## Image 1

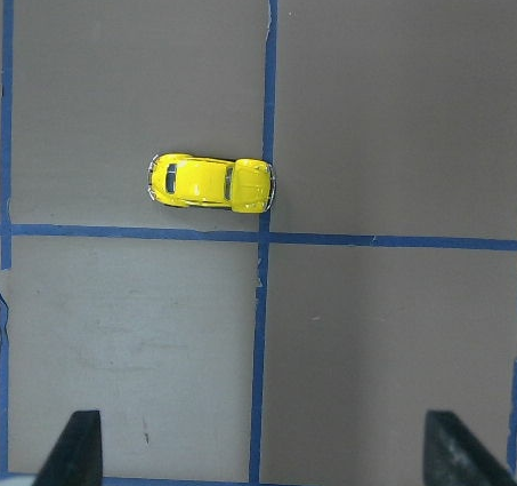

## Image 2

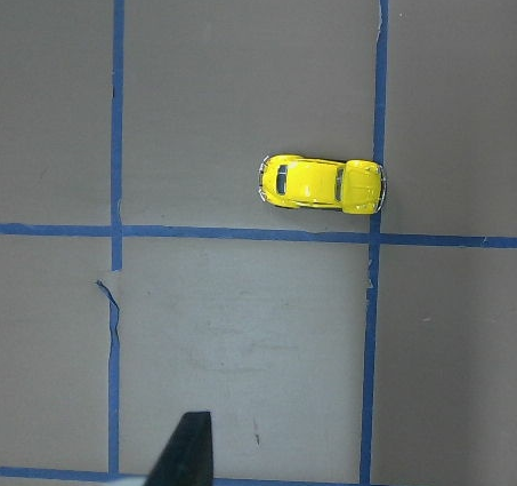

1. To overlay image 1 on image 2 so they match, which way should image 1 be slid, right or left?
right
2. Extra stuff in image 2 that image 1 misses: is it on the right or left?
left
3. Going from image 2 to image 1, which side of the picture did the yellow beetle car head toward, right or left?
left
